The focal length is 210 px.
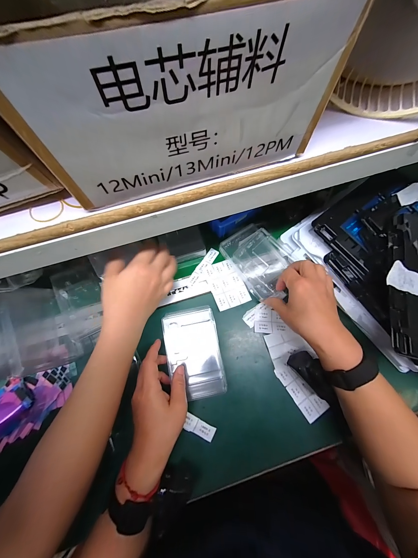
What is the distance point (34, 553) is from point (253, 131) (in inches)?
16.46

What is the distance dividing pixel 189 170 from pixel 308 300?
226 millimetres

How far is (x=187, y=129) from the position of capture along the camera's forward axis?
0.148 m

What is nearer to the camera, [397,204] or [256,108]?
[256,108]

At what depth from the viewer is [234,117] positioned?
0.500 feet

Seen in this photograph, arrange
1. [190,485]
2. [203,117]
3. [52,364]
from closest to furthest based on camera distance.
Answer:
[203,117] → [190,485] → [52,364]

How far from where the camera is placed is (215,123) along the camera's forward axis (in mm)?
150

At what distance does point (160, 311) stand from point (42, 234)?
0.759 ft

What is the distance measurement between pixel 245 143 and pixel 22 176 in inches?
7.04

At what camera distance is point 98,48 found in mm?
98

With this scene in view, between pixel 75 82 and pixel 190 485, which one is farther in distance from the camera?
pixel 190 485

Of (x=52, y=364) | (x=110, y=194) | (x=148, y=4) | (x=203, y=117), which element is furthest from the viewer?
(x=52, y=364)

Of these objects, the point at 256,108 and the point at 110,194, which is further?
the point at 110,194

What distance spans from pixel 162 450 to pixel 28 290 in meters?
0.347

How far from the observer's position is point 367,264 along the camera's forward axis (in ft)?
1.167

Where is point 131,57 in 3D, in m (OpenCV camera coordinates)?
(-0.039, -0.110, 0.104)

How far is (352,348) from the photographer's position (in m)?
0.270

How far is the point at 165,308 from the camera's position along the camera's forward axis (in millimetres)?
395

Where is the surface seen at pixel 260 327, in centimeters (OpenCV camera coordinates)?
(9.4, 8.8, 38.4)

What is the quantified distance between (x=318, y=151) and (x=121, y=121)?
19.2cm

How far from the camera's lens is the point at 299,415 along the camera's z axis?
0.345m

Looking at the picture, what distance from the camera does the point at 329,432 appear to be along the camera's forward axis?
336mm

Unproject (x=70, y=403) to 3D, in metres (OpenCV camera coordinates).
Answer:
(-0.161, 0.145, 0.244)
